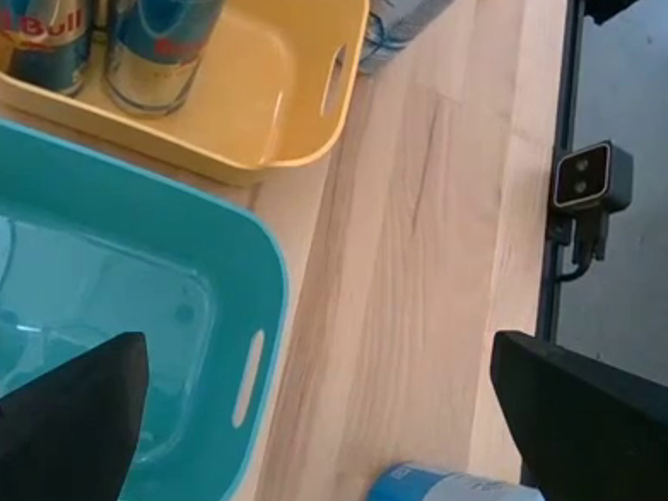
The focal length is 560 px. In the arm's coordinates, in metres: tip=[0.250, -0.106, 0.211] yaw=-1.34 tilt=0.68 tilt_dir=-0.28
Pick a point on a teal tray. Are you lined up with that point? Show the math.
Teal tray: at (228, 306)
Where the gripper would land, going straight down: (144, 380)
Gap right in the picture ~ 0.041 m
Gap up in the picture ~ 0.040 m
Picture right, in the arm's axes = (cos(yaw), sin(yaw)) = (cos(-1.34), sin(-1.34)) = (0.229, -0.973)
Picture up, in the arm's axes = (-sin(yaw), cos(yaw)) = (0.973, 0.229)
Move = gap right * picture right + gap up * picture up = 0.041 * (0.229, -0.973) + 0.040 * (0.973, 0.229) = (0.048, -0.031) m
New position = tip + move = (0.250, -0.106) + (0.048, -0.031) = (0.298, -0.137) m
Distance to move = sqrt(0.048**2 + (-0.031)**2) = 0.057 m
Lined up (within 0.02 m)? 0.057 >= 0.02, so no
